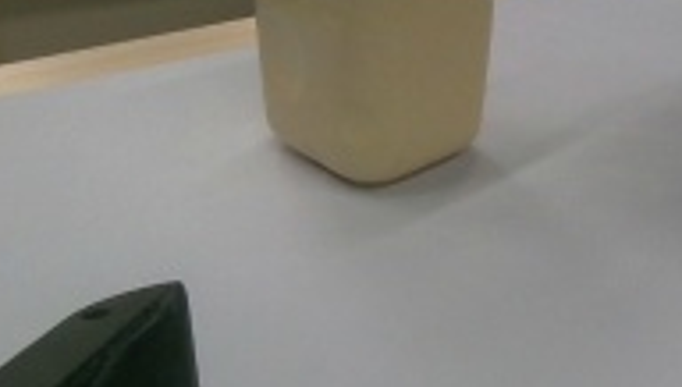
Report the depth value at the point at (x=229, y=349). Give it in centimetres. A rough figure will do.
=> 26
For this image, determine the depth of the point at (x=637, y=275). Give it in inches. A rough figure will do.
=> 11
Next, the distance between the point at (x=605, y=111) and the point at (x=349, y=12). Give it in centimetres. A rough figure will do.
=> 18
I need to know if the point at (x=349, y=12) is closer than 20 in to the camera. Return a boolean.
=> true
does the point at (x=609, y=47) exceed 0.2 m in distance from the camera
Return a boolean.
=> true
